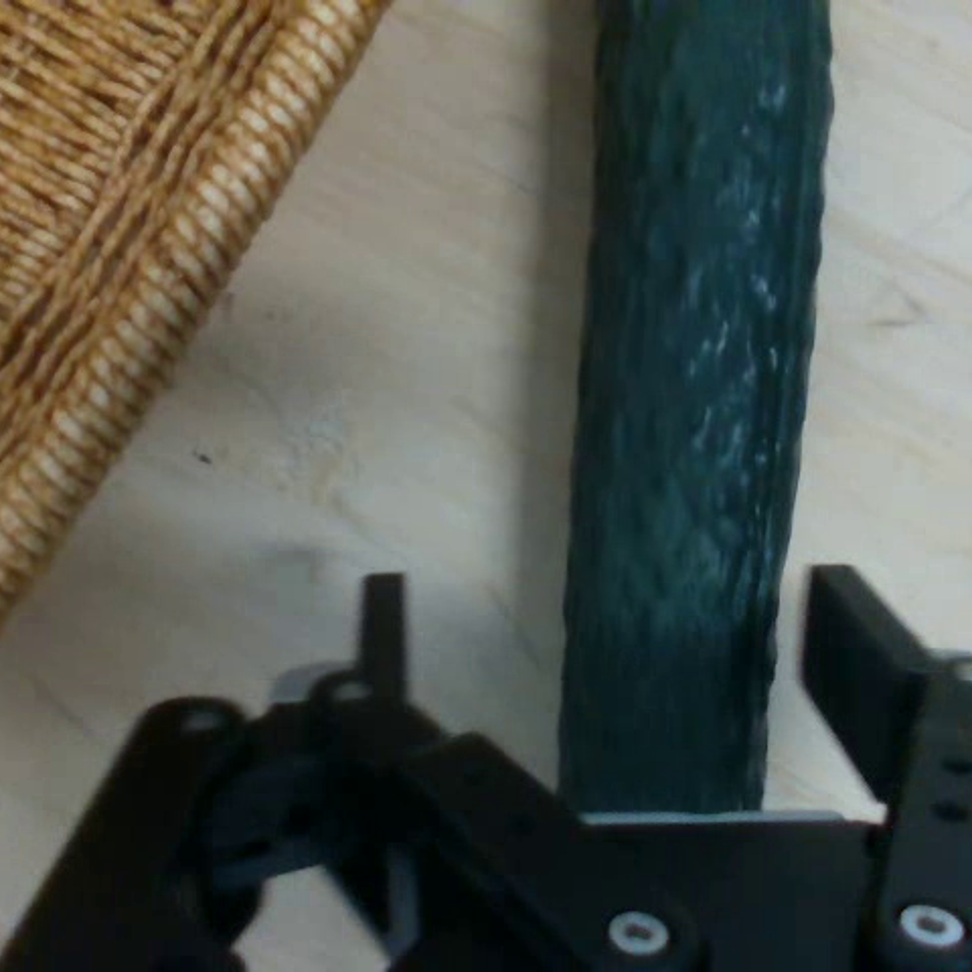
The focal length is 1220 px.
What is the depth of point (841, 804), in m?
0.225
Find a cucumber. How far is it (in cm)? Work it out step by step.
Pixel: (715, 100)
Edges: (580, 399), (803, 411)
Size in pixels = √((803 - 580)² + (411 - 399)²) = 223 px
Actual size ≈ 3.5 cm
Distance from the camera = focal length · actual size / size in pixels = 1220 · 3.5 / 223 = 19.1 cm
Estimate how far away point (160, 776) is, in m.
0.126
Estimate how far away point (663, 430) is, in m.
0.194
